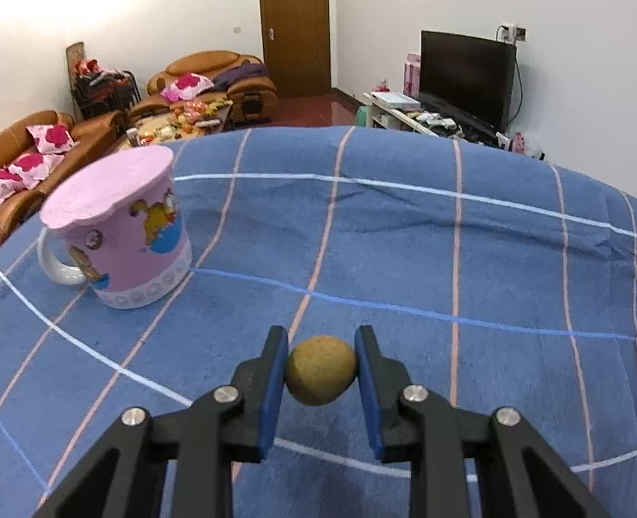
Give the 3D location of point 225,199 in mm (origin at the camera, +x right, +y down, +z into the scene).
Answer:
(-78, -50, 248)

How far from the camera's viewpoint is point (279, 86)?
11.947 feet

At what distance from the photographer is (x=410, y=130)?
1627 millimetres

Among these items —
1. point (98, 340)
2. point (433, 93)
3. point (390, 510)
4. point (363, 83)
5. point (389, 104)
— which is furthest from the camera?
point (363, 83)

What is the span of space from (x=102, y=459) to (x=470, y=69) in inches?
69.08

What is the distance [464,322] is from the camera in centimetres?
16.8

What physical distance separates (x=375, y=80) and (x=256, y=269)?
3.07m

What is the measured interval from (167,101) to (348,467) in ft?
10.86

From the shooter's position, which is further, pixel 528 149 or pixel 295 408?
pixel 528 149

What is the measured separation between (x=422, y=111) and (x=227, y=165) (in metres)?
1.75

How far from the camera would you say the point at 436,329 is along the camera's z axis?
6.53 inches

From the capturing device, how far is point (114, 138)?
7.720 ft

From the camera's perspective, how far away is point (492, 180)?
0.20 meters

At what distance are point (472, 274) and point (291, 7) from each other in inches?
167.76

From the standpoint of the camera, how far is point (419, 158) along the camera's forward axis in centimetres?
21.4

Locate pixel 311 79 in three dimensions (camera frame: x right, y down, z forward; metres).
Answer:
(-0.097, -2.425, 3.692)

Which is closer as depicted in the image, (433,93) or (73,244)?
(73,244)

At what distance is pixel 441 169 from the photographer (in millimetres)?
208

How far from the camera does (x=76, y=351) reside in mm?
152

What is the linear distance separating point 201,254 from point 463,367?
19.4 cm

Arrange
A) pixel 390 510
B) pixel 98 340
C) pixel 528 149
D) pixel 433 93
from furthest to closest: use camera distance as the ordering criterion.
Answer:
pixel 433 93 > pixel 528 149 > pixel 98 340 > pixel 390 510

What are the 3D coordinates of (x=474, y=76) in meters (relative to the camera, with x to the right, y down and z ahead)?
(0.782, -0.911, 1.211)

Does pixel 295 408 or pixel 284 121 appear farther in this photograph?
pixel 284 121
